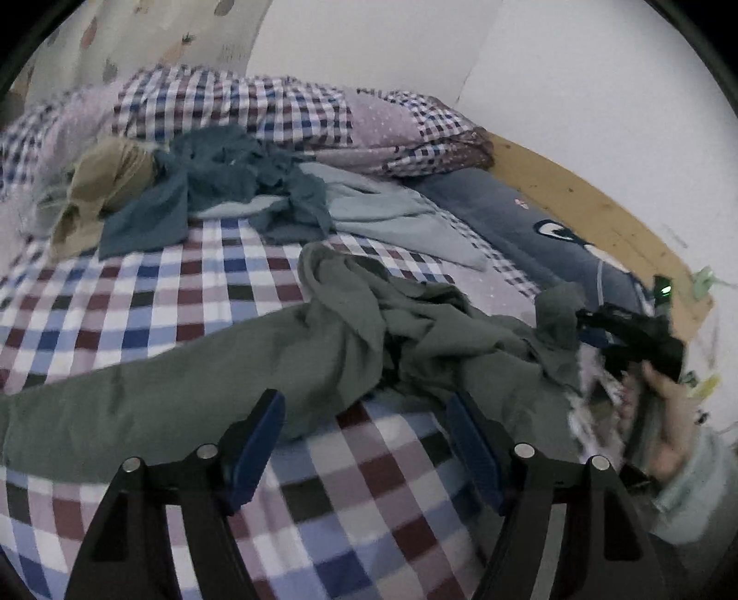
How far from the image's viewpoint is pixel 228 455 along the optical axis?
6.8 cm

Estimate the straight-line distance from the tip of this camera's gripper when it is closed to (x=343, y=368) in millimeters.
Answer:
48

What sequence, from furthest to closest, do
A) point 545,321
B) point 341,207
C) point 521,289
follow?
1. point 521,289
2. point 341,207
3. point 545,321

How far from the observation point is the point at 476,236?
0.77m

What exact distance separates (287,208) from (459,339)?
11.50 inches

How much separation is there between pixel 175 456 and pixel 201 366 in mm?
57

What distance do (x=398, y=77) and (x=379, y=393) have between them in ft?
4.60

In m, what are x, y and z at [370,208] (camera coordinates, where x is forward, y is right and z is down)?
(0.517, 0.014, -0.215)

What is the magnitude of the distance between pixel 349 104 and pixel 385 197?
38.2cm

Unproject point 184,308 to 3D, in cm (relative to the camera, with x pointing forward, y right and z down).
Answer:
(21.4, -15.7, -1.1)

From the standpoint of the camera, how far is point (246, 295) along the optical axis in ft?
0.83

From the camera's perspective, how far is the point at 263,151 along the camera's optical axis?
47.4 cm

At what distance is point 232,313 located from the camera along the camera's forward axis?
9.02 inches

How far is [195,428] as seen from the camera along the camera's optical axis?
0.12 m

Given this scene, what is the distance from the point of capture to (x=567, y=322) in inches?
12.35

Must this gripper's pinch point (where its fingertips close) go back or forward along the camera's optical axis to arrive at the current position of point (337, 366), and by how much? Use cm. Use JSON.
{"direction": "forward", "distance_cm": 4.1}

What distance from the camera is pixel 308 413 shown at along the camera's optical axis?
15.7cm

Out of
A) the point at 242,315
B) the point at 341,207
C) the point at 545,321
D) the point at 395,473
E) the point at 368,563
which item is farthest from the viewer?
the point at 341,207

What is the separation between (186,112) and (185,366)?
658 mm

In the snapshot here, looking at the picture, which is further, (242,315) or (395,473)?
(242,315)

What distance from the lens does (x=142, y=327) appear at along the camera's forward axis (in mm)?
183

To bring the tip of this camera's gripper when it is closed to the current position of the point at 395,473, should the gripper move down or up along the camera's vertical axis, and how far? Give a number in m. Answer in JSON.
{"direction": "down", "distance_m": 0.061}

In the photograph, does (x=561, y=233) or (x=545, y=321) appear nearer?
(x=545, y=321)

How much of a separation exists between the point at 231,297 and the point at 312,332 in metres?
0.11

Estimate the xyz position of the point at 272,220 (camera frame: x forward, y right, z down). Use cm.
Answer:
(34.5, -11.9, -13.1)

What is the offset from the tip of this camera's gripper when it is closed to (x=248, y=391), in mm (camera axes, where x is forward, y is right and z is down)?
(15, -63, 4)

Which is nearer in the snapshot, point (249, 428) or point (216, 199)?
point (249, 428)
